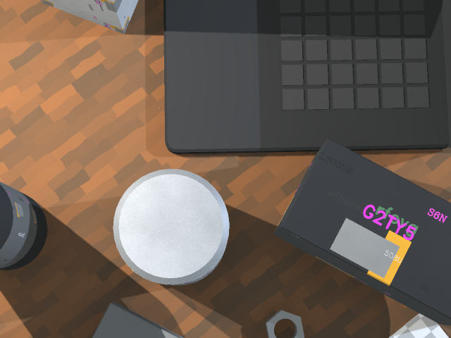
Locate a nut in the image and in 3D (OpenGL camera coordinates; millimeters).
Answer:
(284, 315), at (43, -108, -646)

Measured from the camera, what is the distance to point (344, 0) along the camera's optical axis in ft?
2.23

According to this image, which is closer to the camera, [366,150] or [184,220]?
[184,220]

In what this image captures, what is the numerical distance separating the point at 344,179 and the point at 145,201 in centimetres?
13.7

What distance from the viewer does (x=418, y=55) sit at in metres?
0.68

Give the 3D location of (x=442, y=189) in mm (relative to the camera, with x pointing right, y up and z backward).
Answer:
(166, -15, -674)

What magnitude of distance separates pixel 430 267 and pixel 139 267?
0.638 feet

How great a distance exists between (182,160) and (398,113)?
0.17 meters

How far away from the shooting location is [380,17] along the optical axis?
2.226 feet

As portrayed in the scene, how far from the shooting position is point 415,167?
0.68 meters

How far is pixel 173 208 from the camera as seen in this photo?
0.56m

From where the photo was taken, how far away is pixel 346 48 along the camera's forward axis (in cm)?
67.5

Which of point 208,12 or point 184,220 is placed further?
point 208,12

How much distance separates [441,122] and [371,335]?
16.9 cm

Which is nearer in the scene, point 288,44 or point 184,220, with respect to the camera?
point 184,220

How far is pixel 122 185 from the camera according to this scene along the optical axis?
671mm

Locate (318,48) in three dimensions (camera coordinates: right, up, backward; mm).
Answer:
(71, 92, -675)

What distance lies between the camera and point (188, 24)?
26.65 inches
